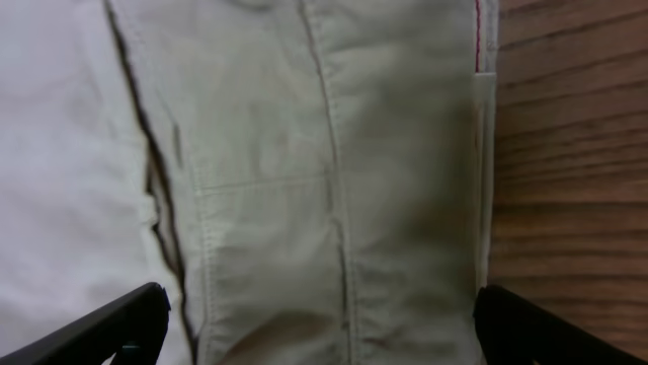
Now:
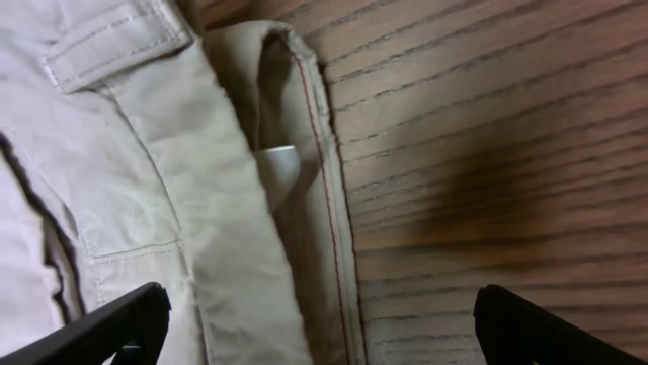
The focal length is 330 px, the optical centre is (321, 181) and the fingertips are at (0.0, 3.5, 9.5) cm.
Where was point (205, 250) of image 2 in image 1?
[364, 184]
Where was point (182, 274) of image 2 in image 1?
[325, 210]
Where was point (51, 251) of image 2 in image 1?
[151, 179]
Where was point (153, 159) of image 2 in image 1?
[323, 75]
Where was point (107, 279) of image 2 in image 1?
[217, 213]
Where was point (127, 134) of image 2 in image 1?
[298, 41]
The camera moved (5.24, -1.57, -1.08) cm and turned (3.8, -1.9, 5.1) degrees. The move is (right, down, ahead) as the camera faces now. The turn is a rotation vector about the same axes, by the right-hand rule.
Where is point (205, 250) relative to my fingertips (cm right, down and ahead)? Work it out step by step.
Same point in image 1: (364, 184)
Lens distortion: small
Corrected for the turn = (364, 184) rotated by (-3.8, 1.9, -5.1) degrees = (376, 202)
Shift in x = 376 - 205 = 171 px
Pixels from centre = 376 - 321 = 55 px
Depth = (focal length * move right - pixels from centre * move ahead) / shift = (330 * 5.24 - 55 * (-1.08)) / 171 = (1729.2 - (-59.4)) / 171 = 1788.6 / 171 = 10.5 cm
Right of the camera = (x - centre x) * depth / focal length = (205 - 321) * 10.5 / 330 = -3.7 cm
Down from the camera = (y - centre y) * depth / focal length = (250 - 181) * 10.5 / 330 = 2.2 cm
Offset = (right, down, depth) - fingertips = (-3.7, 2.2, 10.5) - (0.0, 3.5, 9.5) = (-3.7, -1.3, 1.0) cm
Between the fingers? maybe
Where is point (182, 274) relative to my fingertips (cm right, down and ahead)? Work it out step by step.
Same point in image 1: (325, 210)
Lens distortion: small
Corrected for the turn = (325, 210) rotated by (-3.8, 1.9, -5.1) degrees = (340, 231)
Shift in x = 340 - 182 = 158 px
Pixels from centre = 340 - 321 = 19 px
Depth = (focal length * move right - pixels from centre * move ahead) / shift = (330 * 5.24 - 19 * (-1.08)) / 158 = (1729.2 - (-20.52)) / 158 = 1749.72 / 158 = 11.1 cm
Right of the camera = (x - centre x) * depth / focal length = (182 - 321) * 11.1 / 330 = -4.7 cm
Down from the camera = (y - centre y) * depth / focal length = (274 - 181) * 11.1 / 330 = 3.1 cm
Offset = (right, down, depth) - fingertips = (-4.7, 3.1, 11.1) - (0.0, 3.5, 9.5) = (-4.7, -0.4, 1.6) cm
Between the fingers? no
